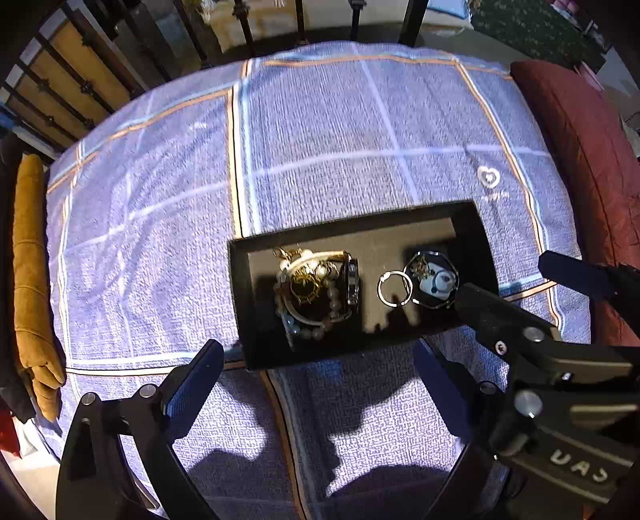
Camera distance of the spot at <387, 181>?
21.5 centimetres
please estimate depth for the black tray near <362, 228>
19.8 centimetres
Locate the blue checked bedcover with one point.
<320, 132>
